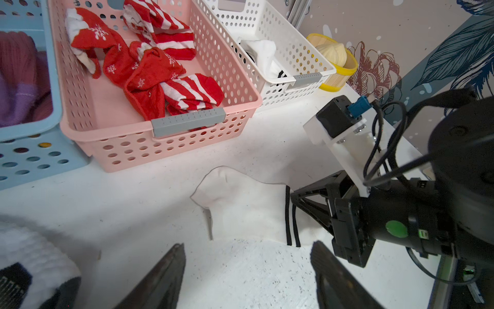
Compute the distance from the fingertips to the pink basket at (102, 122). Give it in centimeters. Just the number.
25.9
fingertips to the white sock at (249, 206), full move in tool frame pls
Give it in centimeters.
0.5 right, 8.8 down, 12.3 forward
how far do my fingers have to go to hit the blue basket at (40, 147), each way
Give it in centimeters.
18.4 left, 2.1 up, 7.7 forward
